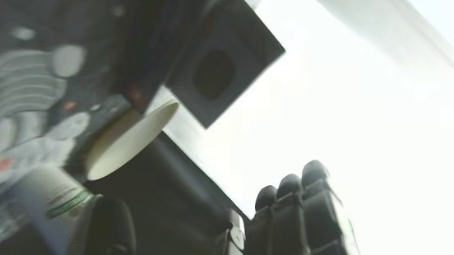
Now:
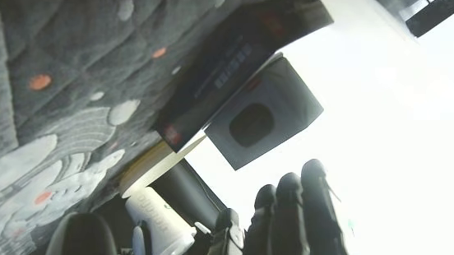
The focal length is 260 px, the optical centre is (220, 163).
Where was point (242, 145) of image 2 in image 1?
[208, 99]
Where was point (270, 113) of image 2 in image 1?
[229, 57]
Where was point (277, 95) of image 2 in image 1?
[234, 36]
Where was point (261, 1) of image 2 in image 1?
out of view
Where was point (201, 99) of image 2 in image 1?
[158, 50]
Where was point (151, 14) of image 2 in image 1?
out of view
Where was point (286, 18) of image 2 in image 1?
out of view
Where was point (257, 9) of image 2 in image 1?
out of view
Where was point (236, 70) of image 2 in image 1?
[185, 9]
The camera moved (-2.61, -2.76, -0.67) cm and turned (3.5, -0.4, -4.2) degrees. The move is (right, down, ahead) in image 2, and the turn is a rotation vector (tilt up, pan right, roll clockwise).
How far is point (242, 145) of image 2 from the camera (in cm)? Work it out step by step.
In image 1: (208, 99)
Lens distortion: small
Without the rotation = (208, 99) rotated by (-3.5, 0.4, 4.2) degrees = (214, 115)
Disparity in y = 115 - 145 = -30 px
Pixels from centre = 115 - 163 = -48 px
Depth = (focal length · move down - pixels from centre · move ahead) / disparity = (260 · (-2.76) - (-48) · (-0.67)) / (-30) = (-717.6 - 32.16) / (-30) = -749.76 / (-30) = 25.0 cm
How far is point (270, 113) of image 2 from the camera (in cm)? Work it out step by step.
In image 1: (229, 57)
Lens distortion: small
Without the rotation = (229, 57) rotated by (-3.5, 0.4, 4.2) degrees = (238, 76)
Disparity in y = 76 - 113 = -37 px
Pixels from centre = 76 - 163 = -87 px
Depth = (focal length · move down - pixels from centre · move ahead) / disparity = (260 · (-2.76) - (-87) · (-0.67)) / (-37) = (-717.6 - 58.29) / (-37) = -775.89 / (-37) = 21.0 cm
